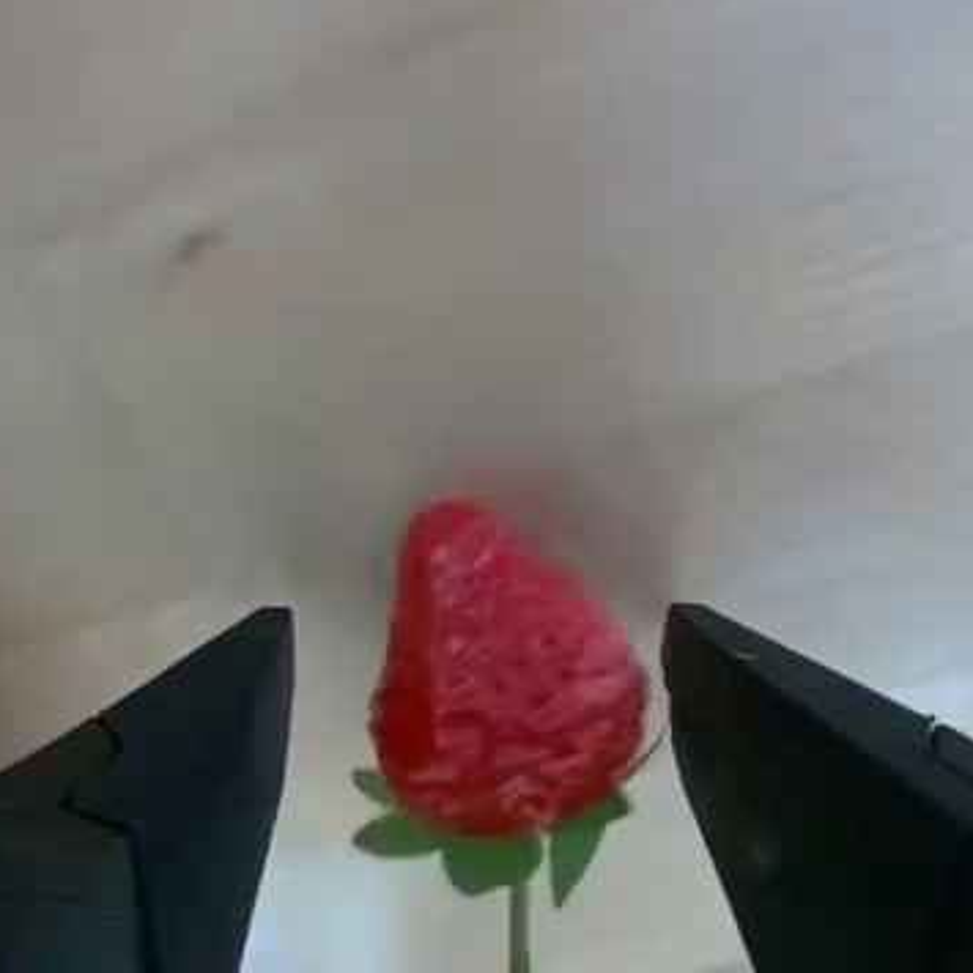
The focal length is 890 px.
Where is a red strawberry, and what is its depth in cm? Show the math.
Pixel: (508, 703)
Edge pixels: (486, 835), (537, 557)
Apparent span = sqrt((537 - 486)^2 + (835 - 557)^2) = 283 px
Real span ≈ 2.9 cm
Depth = focal length * real span / apparent span = 890 * 2.9 / 283 = 9.1 cm
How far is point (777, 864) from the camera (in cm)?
6.8
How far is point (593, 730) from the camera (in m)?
0.088
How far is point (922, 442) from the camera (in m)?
0.101
